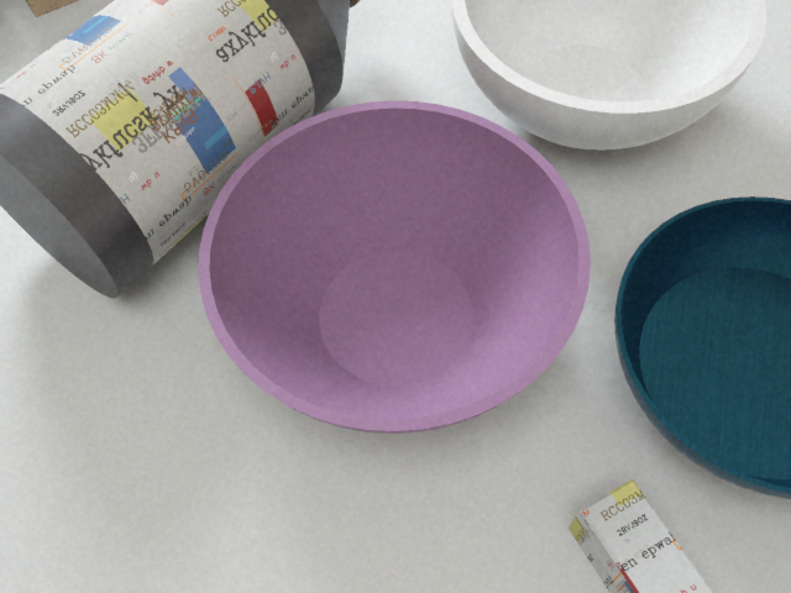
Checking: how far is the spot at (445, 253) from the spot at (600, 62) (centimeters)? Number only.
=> 10.8
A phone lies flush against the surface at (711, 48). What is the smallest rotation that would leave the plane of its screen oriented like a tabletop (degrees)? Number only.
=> 62
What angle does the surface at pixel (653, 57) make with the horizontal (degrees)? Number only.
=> 43
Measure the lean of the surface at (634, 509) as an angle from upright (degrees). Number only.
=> 90
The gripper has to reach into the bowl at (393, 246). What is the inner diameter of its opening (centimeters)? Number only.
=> 10.5
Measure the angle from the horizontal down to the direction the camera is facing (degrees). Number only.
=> 60
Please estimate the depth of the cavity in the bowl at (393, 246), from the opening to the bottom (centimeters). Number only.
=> 4.1
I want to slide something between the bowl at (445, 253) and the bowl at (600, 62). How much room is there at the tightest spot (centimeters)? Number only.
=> 1.2
